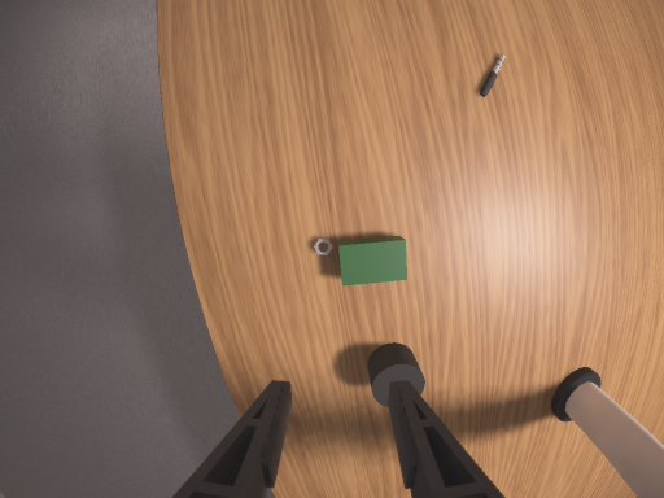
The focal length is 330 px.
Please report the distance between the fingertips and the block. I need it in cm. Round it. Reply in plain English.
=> roughly 20 centimeters
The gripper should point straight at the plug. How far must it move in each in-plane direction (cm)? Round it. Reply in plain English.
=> Move 16 centimeters to the right and 20 centimeters up.
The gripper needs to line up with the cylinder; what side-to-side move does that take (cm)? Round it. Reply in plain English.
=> Probably 5 centimeters to the right.
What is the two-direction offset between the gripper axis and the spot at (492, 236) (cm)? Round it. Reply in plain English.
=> It needs 17 centimeters to the right and 3 centimeters up.
